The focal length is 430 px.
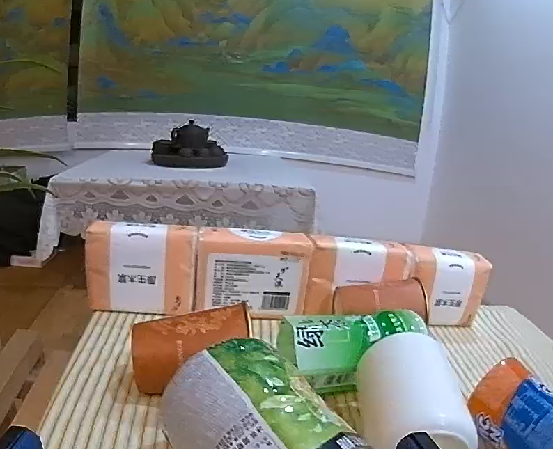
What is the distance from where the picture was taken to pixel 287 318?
0.331 meters

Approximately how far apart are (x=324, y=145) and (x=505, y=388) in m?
1.632

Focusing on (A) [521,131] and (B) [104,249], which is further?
(A) [521,131]

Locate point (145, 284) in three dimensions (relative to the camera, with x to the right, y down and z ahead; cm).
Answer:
(-13.2, 5.9, 41.2)

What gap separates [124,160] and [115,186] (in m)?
0.358

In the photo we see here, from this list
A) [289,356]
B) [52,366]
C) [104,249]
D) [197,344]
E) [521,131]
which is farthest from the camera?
[521,131]

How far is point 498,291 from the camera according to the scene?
136.9 centimetres

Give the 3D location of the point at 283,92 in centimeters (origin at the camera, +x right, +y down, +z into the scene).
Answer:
(4.1, -55.9, 175.6)

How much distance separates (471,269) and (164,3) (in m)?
1.627

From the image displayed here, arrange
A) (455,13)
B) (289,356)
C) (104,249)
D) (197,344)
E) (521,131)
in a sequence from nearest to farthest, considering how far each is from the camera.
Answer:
(197,344) → (289,356) → (104,249) → (521,131) → (455,13)

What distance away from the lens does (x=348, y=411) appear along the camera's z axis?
307 millimetres

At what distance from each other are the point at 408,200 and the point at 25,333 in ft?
5.927

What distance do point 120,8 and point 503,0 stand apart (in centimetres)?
151.8

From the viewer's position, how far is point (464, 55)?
1.644 meters

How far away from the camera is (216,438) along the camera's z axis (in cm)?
18.3

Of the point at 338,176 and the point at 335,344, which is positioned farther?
the point at 338,176

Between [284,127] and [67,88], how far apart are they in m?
0.935

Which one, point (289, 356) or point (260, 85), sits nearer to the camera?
point (289, 356)

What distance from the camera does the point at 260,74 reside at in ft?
5.648

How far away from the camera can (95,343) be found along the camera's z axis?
0.353 metres

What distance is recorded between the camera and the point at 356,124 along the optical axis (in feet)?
6.004

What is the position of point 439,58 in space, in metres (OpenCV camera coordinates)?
(0.762, -0.789, 1.779)

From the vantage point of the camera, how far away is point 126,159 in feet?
4.692
